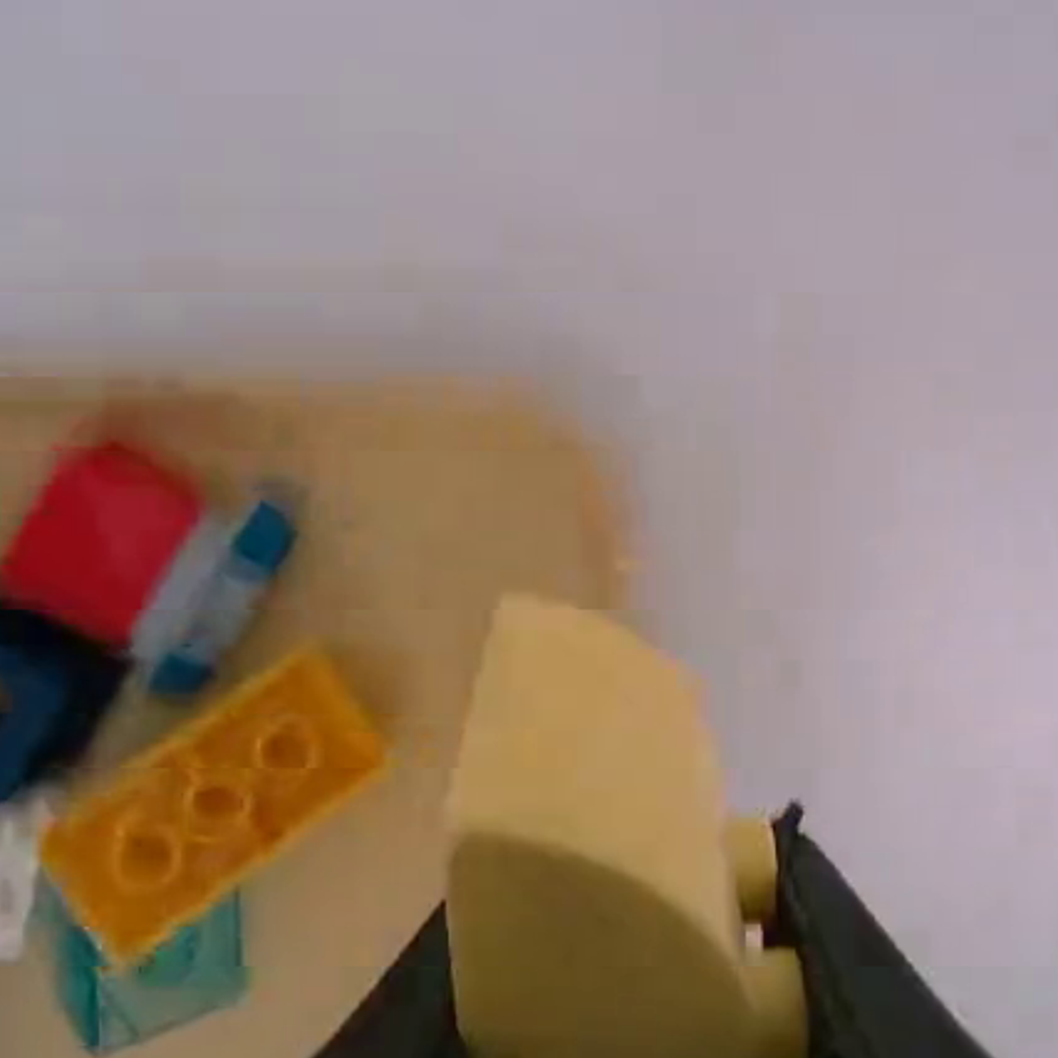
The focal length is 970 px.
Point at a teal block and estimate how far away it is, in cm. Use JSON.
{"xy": [159, 970], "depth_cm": 21.5}
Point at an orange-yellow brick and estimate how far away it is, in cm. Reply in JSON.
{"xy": [211, 804], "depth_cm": 19.7}
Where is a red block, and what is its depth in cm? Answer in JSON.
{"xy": [97, 538], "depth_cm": 19.4}
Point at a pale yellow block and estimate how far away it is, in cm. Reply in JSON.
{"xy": [583, 878], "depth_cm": 6.3}
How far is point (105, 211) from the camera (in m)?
0.220
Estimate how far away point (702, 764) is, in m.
0.084
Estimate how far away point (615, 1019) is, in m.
0.067
